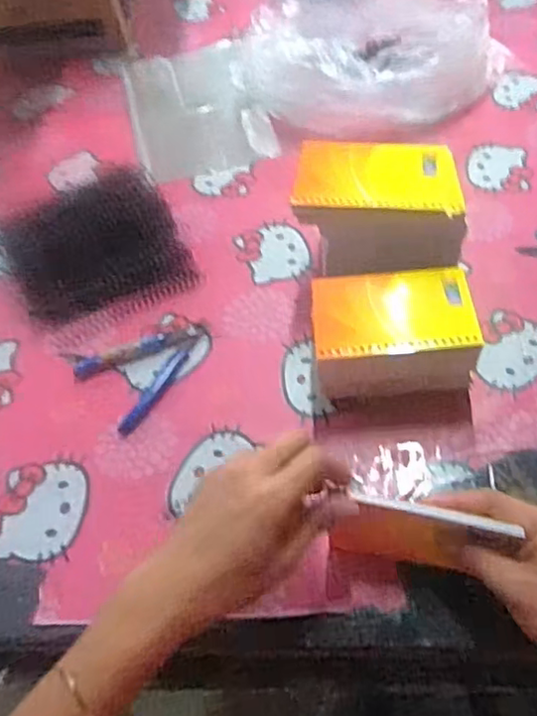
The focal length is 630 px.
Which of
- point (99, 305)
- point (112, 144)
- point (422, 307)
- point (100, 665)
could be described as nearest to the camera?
point (100, 665)

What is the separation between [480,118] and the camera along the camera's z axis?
0.741m

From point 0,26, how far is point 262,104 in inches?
16.05

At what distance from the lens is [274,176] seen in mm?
740

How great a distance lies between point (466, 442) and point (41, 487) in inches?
14.10

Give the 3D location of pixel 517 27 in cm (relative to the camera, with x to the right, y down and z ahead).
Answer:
(36.5, -48.7, 84.3)

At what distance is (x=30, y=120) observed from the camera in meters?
0.863

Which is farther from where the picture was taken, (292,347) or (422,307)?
(292,347)

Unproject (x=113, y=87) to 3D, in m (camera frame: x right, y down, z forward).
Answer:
(-0.213, -0.379, 0.869)

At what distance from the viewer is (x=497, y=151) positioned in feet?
2.327

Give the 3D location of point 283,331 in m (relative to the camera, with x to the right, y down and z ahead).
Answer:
(0.017, -0.030, 0.623)

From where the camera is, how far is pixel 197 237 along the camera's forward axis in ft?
2.292

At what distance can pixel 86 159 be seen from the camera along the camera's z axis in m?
0.801

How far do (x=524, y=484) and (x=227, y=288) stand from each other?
33.8 centimetres

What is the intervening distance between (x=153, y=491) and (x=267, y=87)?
0.486m

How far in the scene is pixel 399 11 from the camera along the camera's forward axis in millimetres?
767

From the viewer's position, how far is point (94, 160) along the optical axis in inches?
31.51

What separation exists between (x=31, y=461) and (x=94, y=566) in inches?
4.59

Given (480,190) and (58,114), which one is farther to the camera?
(58,114)

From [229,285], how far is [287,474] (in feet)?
0.975

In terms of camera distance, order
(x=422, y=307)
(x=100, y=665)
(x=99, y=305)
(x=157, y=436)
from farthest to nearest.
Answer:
(x=99, y=305) → (x=157, y=436) → (x=422, y=307) → (x=100, y=665)

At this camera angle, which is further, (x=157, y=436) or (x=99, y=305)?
(x=99, y=305)

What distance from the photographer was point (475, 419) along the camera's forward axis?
54.5cm
